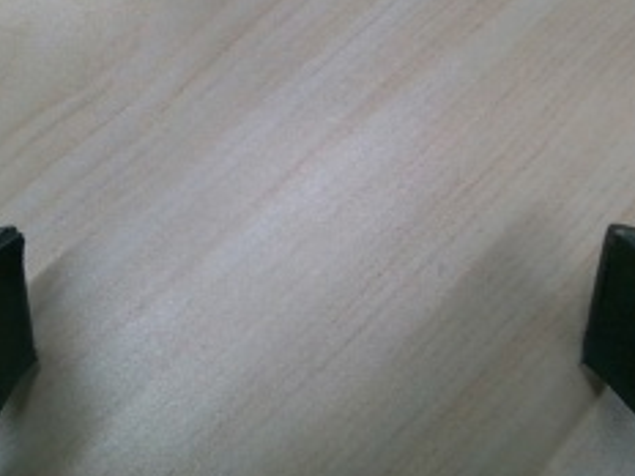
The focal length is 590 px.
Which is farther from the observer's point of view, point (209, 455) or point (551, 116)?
point (551, 116)

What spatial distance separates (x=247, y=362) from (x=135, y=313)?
2.0 centimetres

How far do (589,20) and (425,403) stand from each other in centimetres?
8.7

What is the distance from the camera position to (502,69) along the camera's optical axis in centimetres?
12.2

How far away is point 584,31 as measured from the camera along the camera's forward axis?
12.7 cm

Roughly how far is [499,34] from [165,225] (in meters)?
0.078

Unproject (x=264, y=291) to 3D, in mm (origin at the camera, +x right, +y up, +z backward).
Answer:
(-9, -9, -101)

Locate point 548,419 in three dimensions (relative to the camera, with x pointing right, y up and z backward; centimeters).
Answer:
(3.6, -2.9, -9.9)

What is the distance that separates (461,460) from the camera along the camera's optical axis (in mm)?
96

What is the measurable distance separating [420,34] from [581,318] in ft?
0.204

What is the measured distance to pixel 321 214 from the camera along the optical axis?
10.6 centimetres

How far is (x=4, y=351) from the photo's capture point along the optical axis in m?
0.073

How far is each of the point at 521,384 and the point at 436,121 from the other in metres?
0.049

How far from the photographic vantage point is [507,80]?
12.1 centimetres

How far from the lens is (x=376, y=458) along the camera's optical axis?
3.71 inches

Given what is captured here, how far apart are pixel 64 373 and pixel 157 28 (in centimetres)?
6.9

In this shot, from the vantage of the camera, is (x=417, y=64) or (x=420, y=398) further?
(x=417, y=64)

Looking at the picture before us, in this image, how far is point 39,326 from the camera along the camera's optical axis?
0.094m

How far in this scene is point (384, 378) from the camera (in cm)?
9.8

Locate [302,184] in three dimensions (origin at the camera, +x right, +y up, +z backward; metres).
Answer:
(-0.003, 0.010, -0.108)
